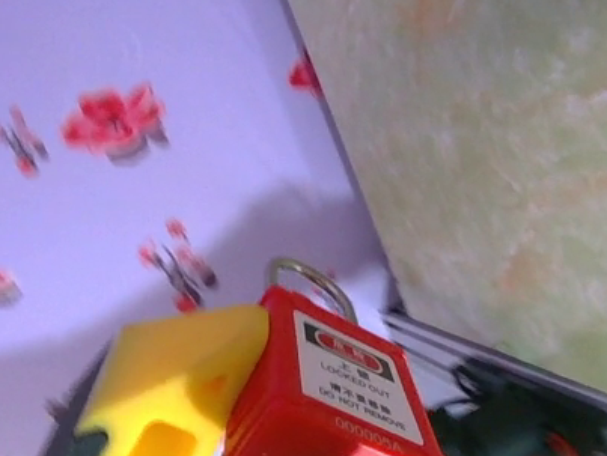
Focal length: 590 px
How far into the scene is the point at (357, 440), counting from the camera (cm)? Roughly is fine. 10 cm.
What is the distance between the camera and the point at (559, 62) (cm)? Roughly is fine. 31 cm.
The point at (315, 328) — depth (cm)? Roughly is fine. 13 cm.
distance from the point at (387, 310) to the point at (143, 53) (cm)? Roughly is fine. 44 cm.
Report the point-to-point distance between the point at (11, 199) and the point at (559, 62). (Unit: cm) Roughly is fine. 60 cm.
